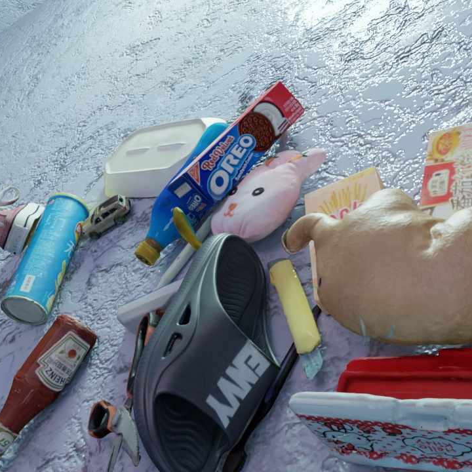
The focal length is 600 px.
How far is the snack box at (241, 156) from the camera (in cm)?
76.6
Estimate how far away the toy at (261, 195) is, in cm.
71.7
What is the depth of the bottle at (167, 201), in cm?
80.2
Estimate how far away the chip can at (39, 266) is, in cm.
92.1
